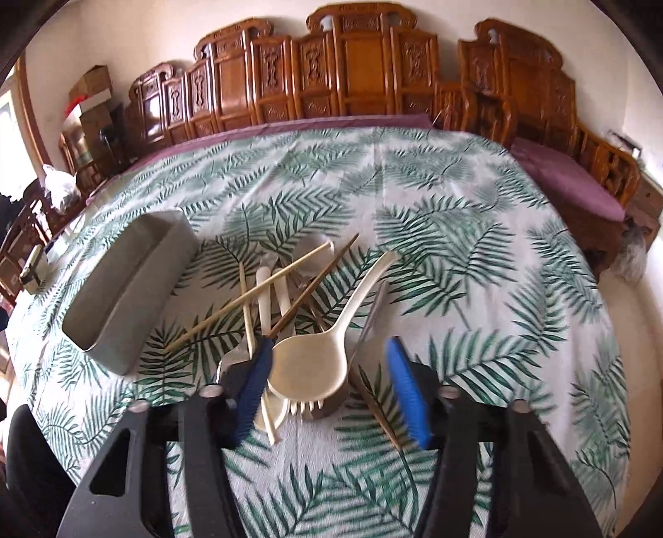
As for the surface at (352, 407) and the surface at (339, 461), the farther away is the surface at (352, 407).
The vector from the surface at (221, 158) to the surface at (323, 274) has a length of 48 cm.
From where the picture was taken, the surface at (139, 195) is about 50 cm away.
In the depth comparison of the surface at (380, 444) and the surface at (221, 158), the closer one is the surface at (380, 444).
